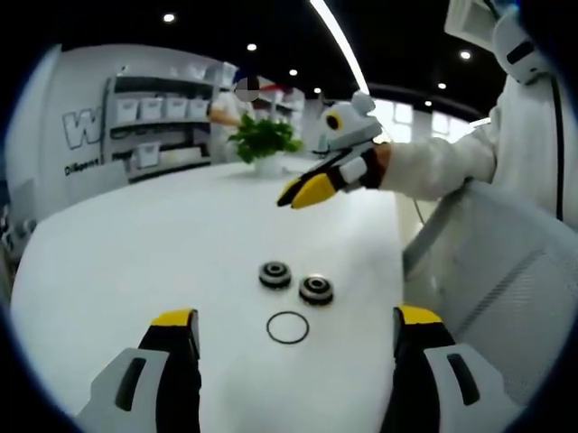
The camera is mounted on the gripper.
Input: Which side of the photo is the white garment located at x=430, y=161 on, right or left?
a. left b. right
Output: b
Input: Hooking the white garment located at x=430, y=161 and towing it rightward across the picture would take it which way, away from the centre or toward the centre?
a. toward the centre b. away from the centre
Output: b
